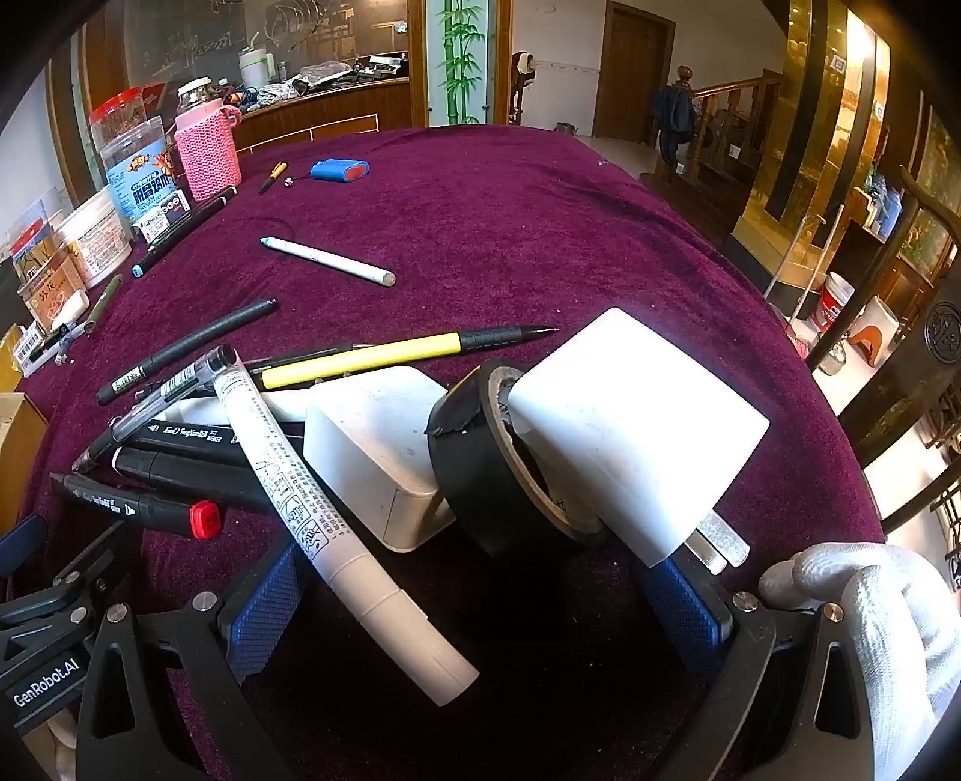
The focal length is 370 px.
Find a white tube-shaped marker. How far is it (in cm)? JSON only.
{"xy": [385, 611], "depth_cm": 7.7}
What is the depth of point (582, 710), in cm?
7.9
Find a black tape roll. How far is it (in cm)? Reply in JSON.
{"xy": [492, 481], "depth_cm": 7.6}
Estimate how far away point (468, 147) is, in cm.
38.5
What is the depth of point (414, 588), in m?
0.103
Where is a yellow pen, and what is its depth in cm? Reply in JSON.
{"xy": [455, 343], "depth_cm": 14.9}
